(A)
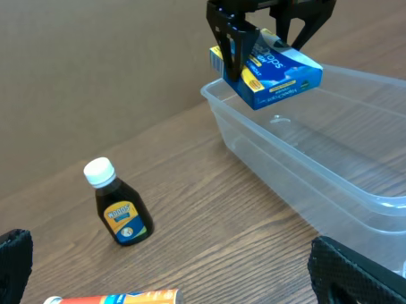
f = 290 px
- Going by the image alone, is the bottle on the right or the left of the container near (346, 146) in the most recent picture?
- left
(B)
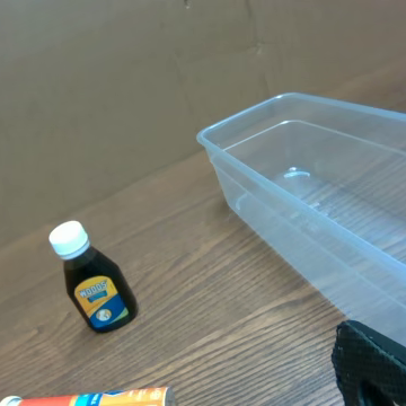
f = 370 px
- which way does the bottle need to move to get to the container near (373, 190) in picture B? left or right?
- right
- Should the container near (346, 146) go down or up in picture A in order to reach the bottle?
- down
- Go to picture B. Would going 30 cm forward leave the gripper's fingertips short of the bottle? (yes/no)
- no
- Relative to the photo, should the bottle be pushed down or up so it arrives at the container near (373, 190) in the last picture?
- up
